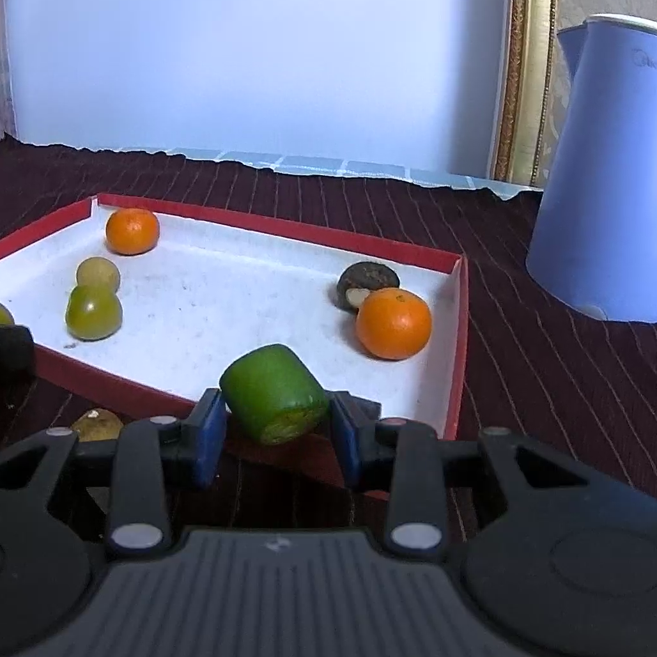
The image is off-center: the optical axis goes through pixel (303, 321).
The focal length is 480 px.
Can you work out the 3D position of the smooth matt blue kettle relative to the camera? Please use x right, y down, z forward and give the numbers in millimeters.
[251, -35, 281]
